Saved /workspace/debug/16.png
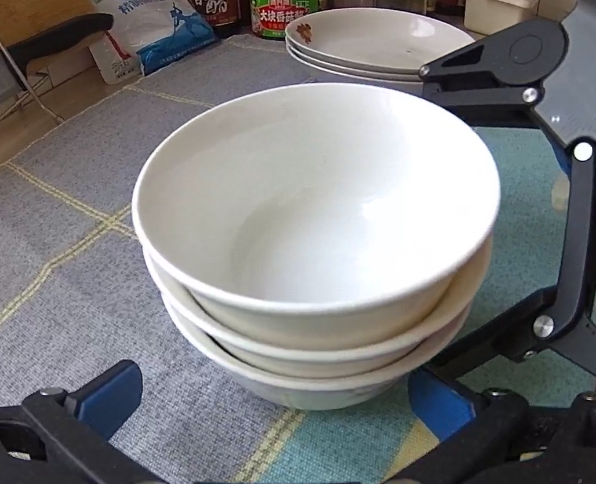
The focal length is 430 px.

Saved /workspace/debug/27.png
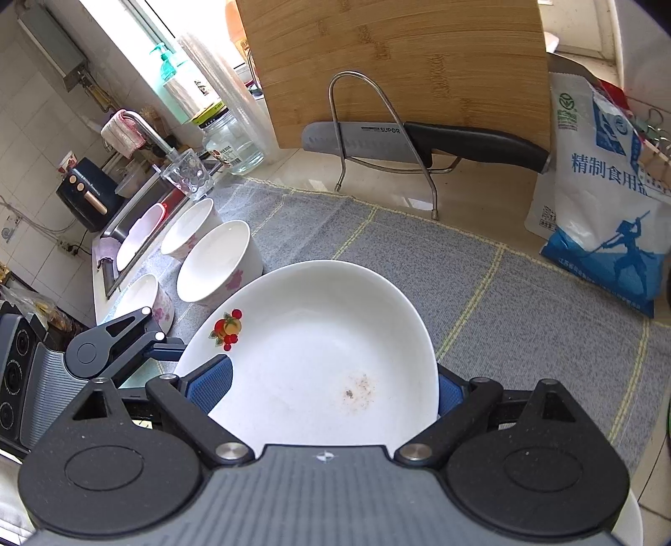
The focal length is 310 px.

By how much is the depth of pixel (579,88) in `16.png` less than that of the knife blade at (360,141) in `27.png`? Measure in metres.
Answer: 0.175 m.
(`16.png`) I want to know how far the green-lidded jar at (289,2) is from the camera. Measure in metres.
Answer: 0.459 m.
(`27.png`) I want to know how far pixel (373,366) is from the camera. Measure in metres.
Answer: 0.145 m.
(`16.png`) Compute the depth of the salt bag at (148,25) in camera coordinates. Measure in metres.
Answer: 0.417 m.
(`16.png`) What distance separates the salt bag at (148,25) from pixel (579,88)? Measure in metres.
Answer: 0.432 m.
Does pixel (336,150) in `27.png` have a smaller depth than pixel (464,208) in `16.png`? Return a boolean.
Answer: False
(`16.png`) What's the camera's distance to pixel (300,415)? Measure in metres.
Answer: 0.163 m.
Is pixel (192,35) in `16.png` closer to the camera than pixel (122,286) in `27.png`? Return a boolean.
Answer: True
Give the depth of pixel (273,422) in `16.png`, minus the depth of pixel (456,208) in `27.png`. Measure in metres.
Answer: -0.125 m.
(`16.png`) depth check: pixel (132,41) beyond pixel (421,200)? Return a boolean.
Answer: True
